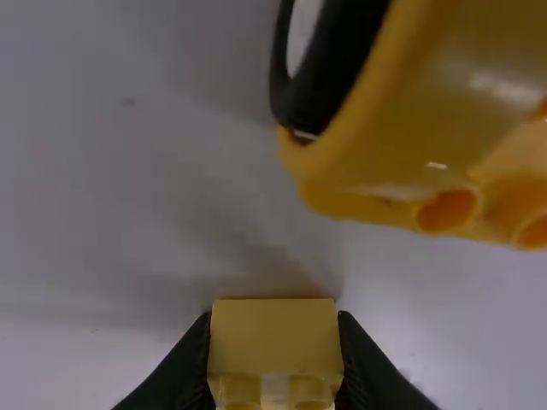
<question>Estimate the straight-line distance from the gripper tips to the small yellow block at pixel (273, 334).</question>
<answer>0.015 m</answer>
